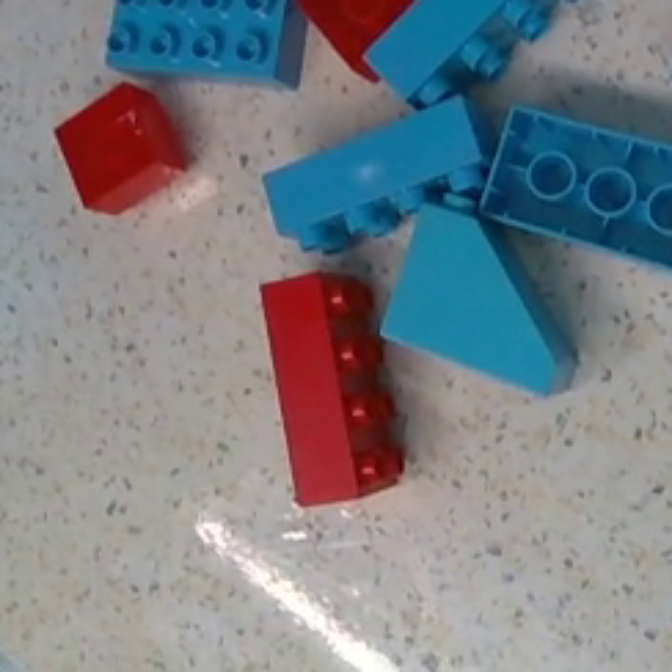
Estimate the distance that separates the red lego @ (334, 406) and the blue brick @ (659, 205). Report lengths in inches. Reply in plain English.

The estimated distance from the blue brick @ (659, 205) to the red lego @ (334, 406) is 4.0 inches.

How wide is the red lego @ (334, 406) where the fingers would close on it? Report lengths in inches. Reply in plain English.

The red lego @ (334, 406) is approximately 1.2 inches in width.

Report the longest visible dimension of the red lego @ (334, 406). Report lengths in inches. Reply in plain English.

The longest side of the red lego @ (334, 406) is approximately 2.5 inches.

